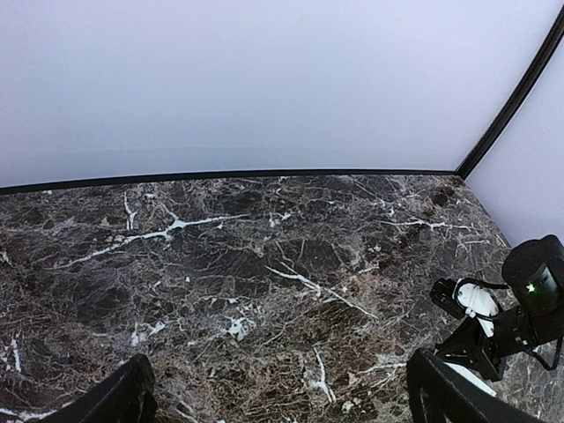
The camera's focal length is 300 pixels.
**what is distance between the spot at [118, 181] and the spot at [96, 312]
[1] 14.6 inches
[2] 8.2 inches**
2

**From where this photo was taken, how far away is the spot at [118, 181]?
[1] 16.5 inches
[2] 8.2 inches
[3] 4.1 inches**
1

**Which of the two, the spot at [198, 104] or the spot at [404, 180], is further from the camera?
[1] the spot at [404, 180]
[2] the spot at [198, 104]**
1

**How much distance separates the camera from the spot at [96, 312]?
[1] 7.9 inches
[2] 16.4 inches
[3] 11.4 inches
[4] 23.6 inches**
3

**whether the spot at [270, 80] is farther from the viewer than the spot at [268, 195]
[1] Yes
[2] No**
2

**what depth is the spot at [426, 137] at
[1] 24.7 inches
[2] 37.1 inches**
1

